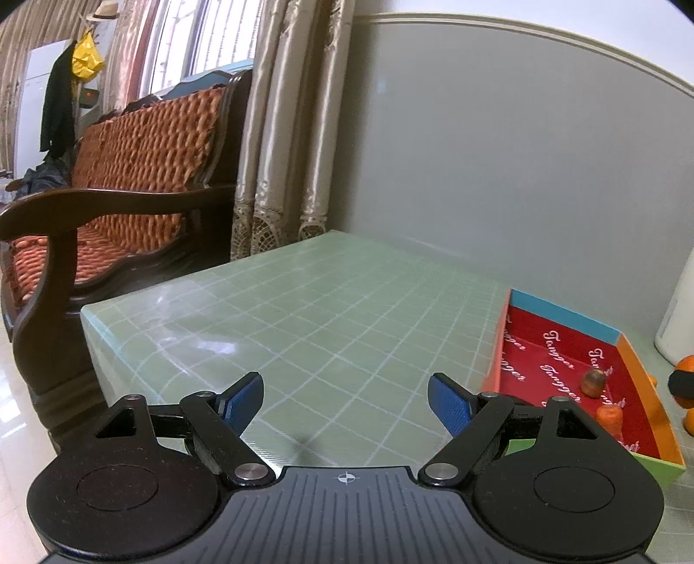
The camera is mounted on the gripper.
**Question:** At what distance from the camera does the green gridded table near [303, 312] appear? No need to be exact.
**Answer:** 34 cm or so.

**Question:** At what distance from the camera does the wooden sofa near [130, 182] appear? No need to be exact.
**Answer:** 88 cm or so.

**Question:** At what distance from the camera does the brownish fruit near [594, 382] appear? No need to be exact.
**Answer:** 26 cm or so.

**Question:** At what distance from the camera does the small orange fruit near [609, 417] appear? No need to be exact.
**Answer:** 21 cm or so.

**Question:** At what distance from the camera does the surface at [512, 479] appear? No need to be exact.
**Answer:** 5 cm or so.

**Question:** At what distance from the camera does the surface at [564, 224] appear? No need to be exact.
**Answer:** 51 cm or so.

